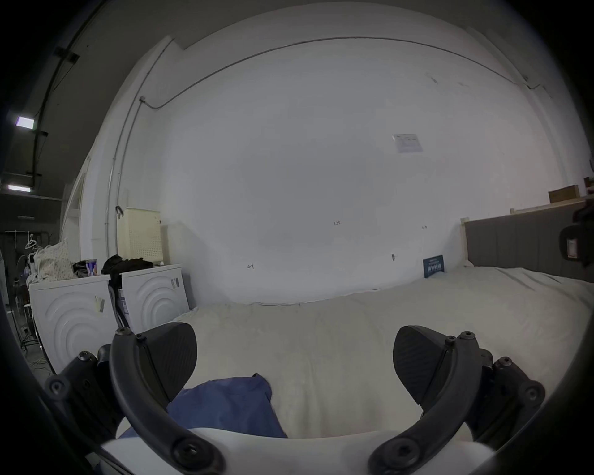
Compute the depth of point <203, 215> in camera coordinates. About 133.0 centimetres
Find the distance between point <359, 381> and the camera. About 30.8 centimetres
What's the distance from my viewpoint to point <152, 268>? About 93.0 centimetres
From this vantage point, how far off is point <318, 83>? About 115.3 centimetres
Depth of point <420, 162> from the viewer? About 100.8 centimetres
What is the distance between the camera and point <383, 345>? About 42.7 centimetres
